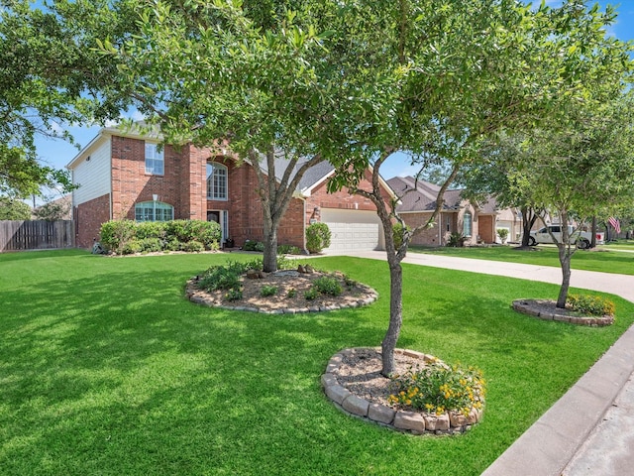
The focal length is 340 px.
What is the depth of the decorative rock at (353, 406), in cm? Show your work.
Edges: (342, 401), (368, 411)
True size ≈ 24.9 cm
Apparent size = sqrt((368 - 342)^2 + (411 - 401)^2) = 28 px
Distance = focal length * true size / apparent size = 340 * 24.9 / 28 = 302.4 cm
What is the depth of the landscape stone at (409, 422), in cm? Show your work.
Edges: (394, 417), (425, 425)
True size ≈ 26.6 cm
Apparent size = sqrt((425 - 394)^2 + (425 - 417)^2) = 32 px
Distance = focal length * true size / apparent size = 340 * 26.6 / 32 = 282.6 cm
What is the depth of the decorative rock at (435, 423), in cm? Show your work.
Edges: (425, 423), (449, 422)
True size ≈ 20.7 cm
Apparent size = sqrt((449 - 425)^2 + (423 - 422)^2) = 24 px
Distance = focal length * true size / apparent size = 340 * 20.7 / 24 = 293.2 cm
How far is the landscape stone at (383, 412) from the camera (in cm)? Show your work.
Edges: (368, 410), (394, 417)
True size ≈ 23.6 cm
Apparent size = sqrt((394 - 368)^2 + (417 - 410)^2) = 27 px
Distance = focal length * true size / apparent size = 340 * 23.6 / 27 = 297.2 cm
